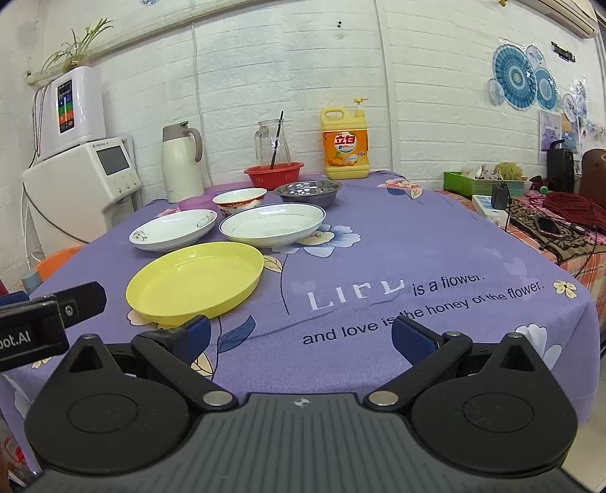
pixel (387, 292) camera distance = 0.274 m
pixel (391, 45) to pixel (137, 223) straight line = 1.012 m
depth difference (pixel (391, 45) farther than pixel (80, 306)) = 0.682 m
